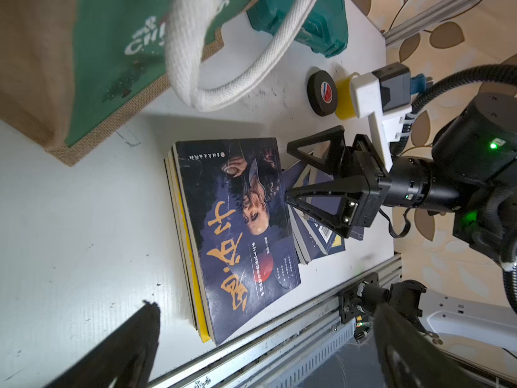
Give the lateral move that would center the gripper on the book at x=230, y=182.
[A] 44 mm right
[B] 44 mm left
[B] 44 mm left

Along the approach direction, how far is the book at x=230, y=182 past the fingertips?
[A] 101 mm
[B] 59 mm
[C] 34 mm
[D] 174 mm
[D] 174 mm

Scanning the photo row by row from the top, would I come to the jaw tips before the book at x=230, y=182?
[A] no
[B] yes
[A] no

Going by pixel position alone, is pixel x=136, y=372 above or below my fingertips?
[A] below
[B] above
[A] below

